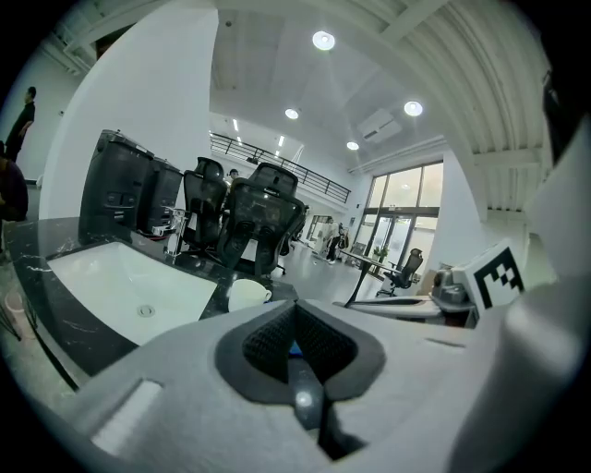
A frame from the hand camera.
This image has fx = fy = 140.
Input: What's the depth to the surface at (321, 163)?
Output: Approx. 5.72 m
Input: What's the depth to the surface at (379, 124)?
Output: Approx. 3.60 m
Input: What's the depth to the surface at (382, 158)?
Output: Approx. 4.67 m
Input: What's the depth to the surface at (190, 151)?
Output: Approx. 2.07 m
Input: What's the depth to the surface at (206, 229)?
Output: Approx. 1.20 m
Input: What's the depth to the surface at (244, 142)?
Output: Approx. 5.08 m
